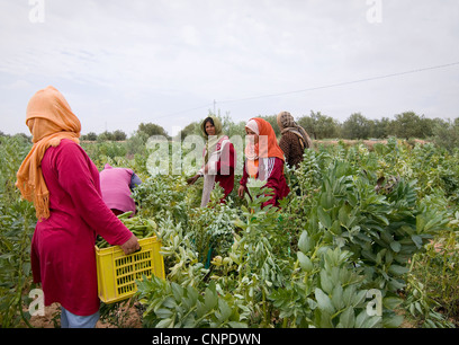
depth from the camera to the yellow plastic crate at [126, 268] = 5.3 feet.
